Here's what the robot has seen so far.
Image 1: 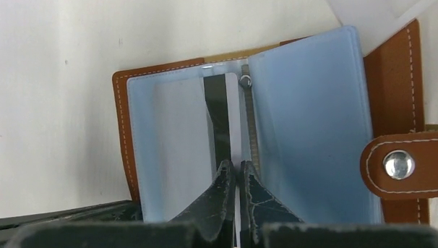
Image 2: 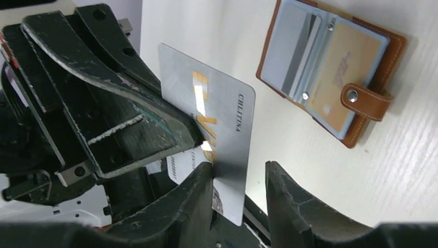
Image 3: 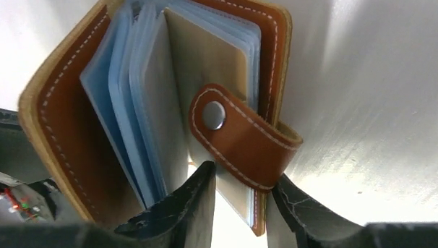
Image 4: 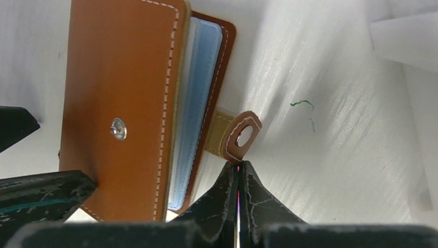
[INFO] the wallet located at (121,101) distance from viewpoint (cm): 12.6
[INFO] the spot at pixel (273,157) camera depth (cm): 15.5
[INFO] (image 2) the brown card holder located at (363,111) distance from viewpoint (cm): 24.4
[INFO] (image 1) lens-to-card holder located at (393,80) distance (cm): 12.6
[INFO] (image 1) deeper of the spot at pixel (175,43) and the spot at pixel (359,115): spot at pixel (175,43)
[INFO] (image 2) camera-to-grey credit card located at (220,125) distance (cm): 13.1
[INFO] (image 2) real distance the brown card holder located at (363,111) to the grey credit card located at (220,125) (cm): 16.2
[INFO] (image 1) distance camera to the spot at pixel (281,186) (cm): 14.3
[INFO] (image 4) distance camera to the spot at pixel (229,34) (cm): 14.3
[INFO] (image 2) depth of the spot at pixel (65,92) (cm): 18.4
